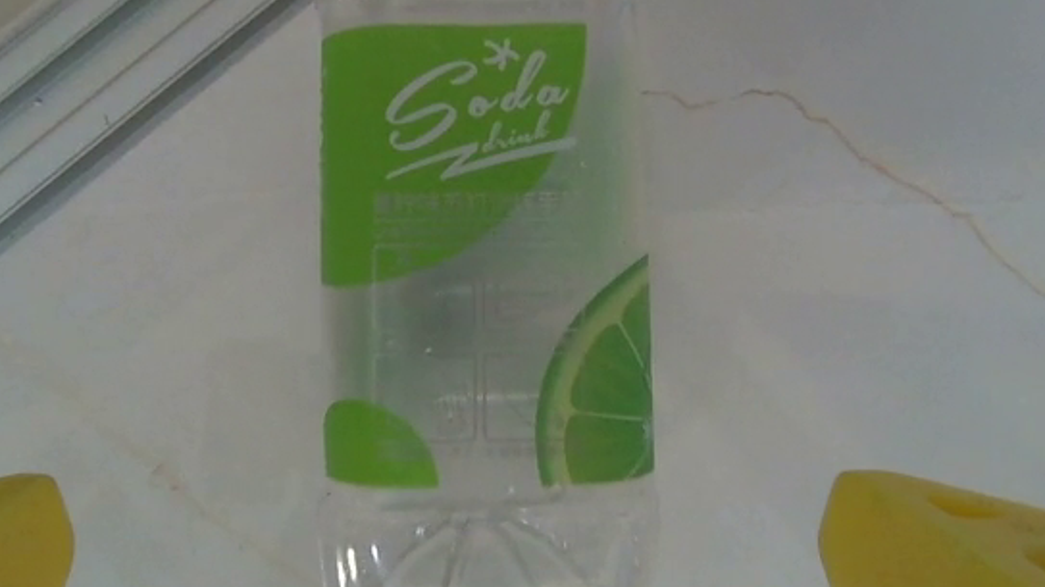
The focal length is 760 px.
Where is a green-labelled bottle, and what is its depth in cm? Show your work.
Position in the image: (480, 249)
Edge pixels: (320, 201), (637, 201)
Size in the image = 637 − 320 = 317 px
Actual size ≈ 5.0 cm
Distance from the camera = focal length × actual size / size in the image = 760 × 5.0 / 317 = 12.0 cm
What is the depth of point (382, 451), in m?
0.112
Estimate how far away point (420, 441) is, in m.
0.113
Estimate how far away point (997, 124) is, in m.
0.177
